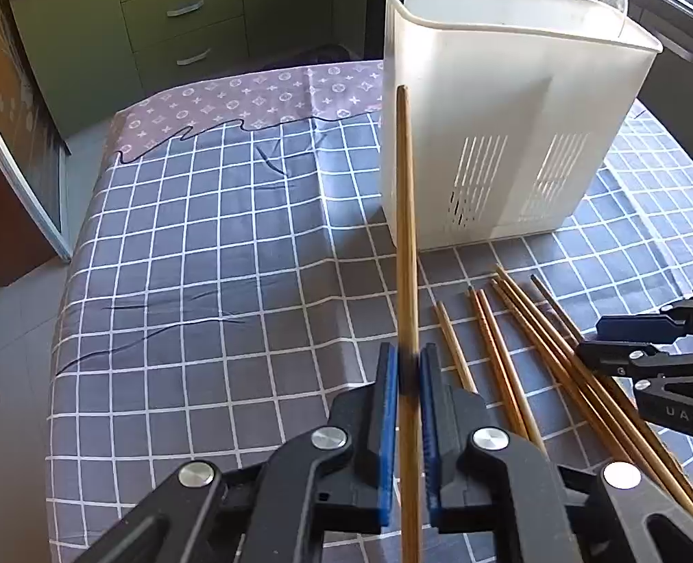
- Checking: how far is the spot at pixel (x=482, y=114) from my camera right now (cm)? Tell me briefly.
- Looks like 18.0 cm.
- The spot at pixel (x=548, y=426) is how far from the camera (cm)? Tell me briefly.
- It's roughly 20.7 cm from the lens.
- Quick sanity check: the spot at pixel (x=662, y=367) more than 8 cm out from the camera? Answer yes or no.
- Yes
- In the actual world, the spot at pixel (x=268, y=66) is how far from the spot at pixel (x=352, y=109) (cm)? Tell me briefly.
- The distance is about 157.3 cm.
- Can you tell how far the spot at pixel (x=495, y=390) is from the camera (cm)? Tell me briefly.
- 22.1 cm or so.
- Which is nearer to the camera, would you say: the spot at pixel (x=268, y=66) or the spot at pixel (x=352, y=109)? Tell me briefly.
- The spot at pixel (x=352, y=109) is closer to the camera.
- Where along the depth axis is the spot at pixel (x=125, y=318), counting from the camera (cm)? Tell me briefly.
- 25.2 cm, roughly.
